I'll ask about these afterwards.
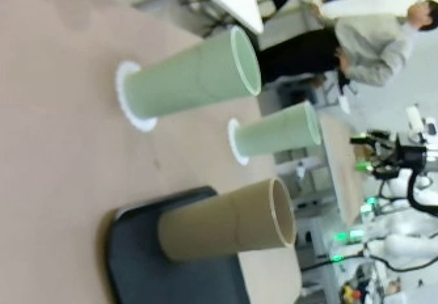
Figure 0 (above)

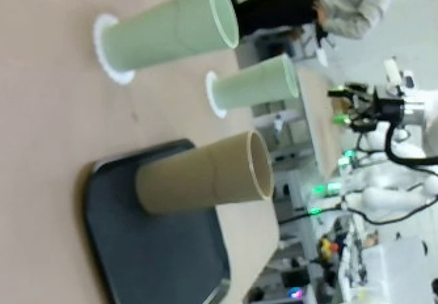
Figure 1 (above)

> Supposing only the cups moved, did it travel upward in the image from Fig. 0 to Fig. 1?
Yes.
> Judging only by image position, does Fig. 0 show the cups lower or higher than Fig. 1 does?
Lower.
